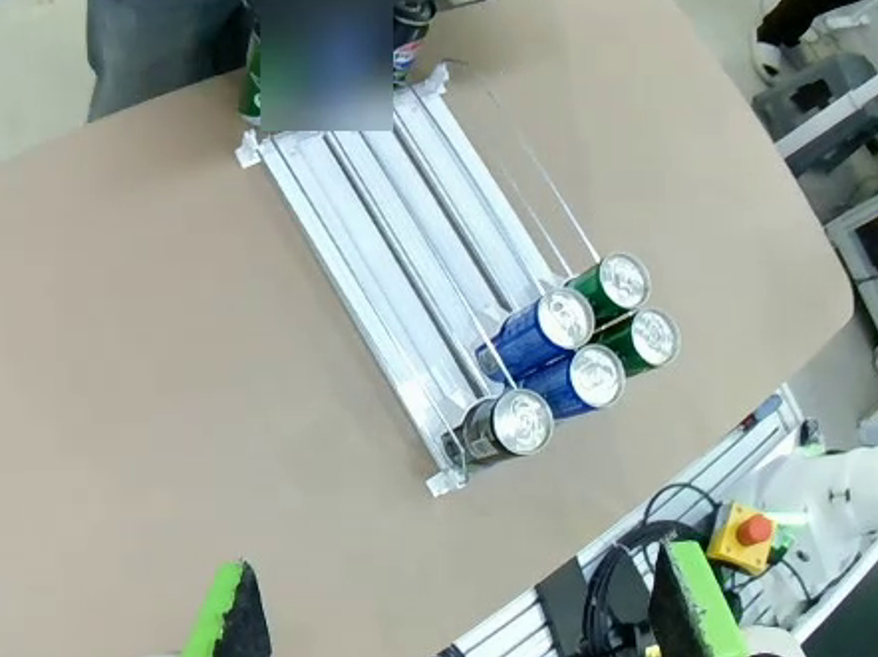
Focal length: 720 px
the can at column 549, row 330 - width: 5.0 cm
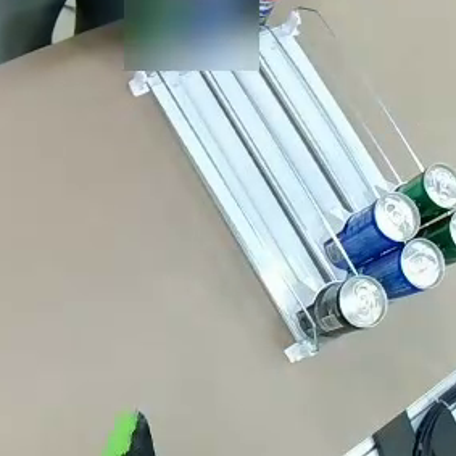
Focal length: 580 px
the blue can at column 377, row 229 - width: 4.9 cm
